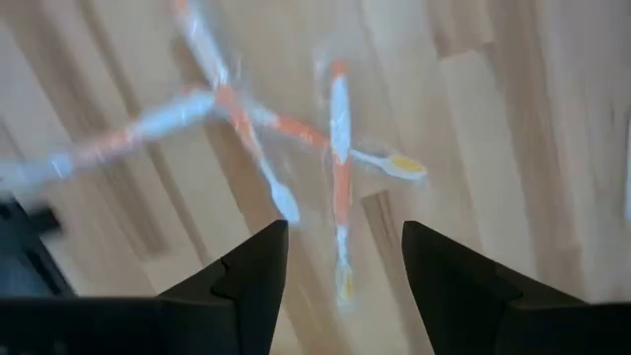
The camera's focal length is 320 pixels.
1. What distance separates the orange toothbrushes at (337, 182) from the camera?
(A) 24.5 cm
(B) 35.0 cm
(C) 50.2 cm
(A) 24.5 cm
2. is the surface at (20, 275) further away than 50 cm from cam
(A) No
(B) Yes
(A) No
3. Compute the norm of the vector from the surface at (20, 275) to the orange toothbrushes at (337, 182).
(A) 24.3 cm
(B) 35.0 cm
(A) 24.3 cm
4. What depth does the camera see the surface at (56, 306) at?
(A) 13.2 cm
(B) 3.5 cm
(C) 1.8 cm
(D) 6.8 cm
(B) 3.5 cm
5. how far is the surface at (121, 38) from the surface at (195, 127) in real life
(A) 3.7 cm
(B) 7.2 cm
(B) 7.2 cm
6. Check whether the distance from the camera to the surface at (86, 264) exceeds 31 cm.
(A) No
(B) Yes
(A) No
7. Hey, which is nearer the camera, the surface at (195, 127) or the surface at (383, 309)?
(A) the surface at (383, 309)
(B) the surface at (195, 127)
(B) the surface at (195, 127)
